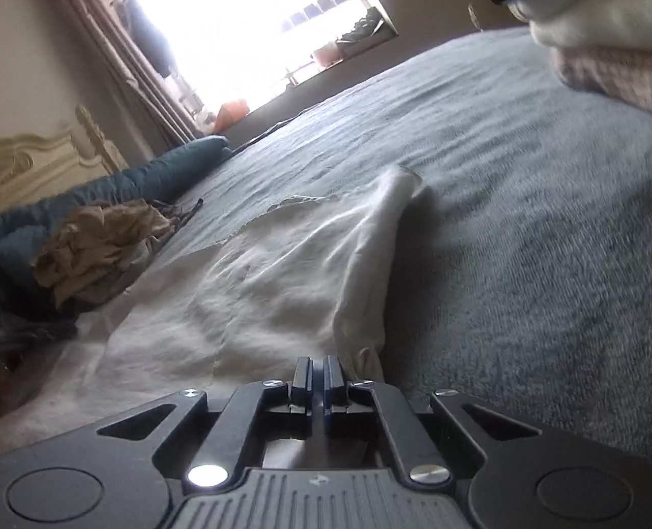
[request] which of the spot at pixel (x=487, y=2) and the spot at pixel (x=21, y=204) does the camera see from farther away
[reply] the spot at pixel (x=487, y=2)
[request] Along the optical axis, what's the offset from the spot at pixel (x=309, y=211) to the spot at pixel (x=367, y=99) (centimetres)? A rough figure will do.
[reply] 56 cm
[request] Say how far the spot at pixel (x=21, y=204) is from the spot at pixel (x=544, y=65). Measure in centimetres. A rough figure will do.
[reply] 190 cm
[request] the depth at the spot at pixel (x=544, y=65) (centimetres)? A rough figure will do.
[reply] 39 cm
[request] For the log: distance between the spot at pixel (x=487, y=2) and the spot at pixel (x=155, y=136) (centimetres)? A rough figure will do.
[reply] 220 cm
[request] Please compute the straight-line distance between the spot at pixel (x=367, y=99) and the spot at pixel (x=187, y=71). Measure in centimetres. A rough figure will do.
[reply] 245 cm
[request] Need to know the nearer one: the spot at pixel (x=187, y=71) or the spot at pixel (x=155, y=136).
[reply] the spot at pixel (x=155, y=136)
